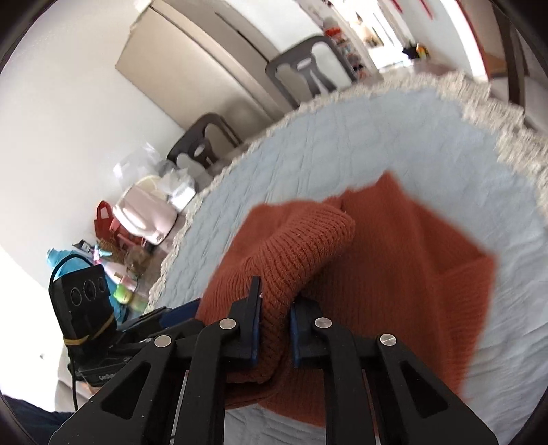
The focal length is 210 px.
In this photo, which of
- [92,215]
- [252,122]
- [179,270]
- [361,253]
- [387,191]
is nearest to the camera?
[361,253]

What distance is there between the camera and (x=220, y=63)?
83.2cm

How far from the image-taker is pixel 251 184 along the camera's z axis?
0.394 m

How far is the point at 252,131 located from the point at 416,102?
107.3 centimetres

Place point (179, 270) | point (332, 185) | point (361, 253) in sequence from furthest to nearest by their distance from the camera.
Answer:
point (179, 270), point (332, 185), point (361, 253)

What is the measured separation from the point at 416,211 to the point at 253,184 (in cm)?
30.2

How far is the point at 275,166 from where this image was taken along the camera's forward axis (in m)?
0.374

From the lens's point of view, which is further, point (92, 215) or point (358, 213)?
point (92, 215)

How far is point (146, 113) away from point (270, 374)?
4.899 ft

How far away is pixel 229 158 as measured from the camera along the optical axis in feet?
2.202

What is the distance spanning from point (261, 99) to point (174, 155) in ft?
1.816

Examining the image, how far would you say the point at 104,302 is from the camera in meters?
0.175

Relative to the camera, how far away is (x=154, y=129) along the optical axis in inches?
42.30

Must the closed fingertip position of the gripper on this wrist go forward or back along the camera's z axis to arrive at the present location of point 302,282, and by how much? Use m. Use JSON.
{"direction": "back", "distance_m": 0.030}

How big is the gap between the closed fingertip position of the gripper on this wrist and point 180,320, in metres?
0.131

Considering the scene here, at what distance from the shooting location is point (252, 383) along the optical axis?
0.085 meters

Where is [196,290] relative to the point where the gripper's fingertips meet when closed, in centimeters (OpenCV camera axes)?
(-11.7, 5.5, 17.5)

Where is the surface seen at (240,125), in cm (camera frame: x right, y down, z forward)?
(-18.5, -62.8, 114.5)

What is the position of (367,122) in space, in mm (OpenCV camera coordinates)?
(145, -164, 268)

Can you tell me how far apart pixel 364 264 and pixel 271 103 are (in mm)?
1133

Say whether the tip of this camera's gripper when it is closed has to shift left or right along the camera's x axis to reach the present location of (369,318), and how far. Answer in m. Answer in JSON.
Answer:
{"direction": "right", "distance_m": 0.057}

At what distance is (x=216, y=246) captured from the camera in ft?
1.119

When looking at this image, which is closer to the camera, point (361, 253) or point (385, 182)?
point (361, 253)

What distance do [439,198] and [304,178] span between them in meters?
0.183

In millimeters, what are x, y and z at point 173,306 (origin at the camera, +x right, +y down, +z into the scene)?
(-173, 132, 326)

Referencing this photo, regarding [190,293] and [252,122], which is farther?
[252,122]

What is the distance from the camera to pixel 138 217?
579 mm
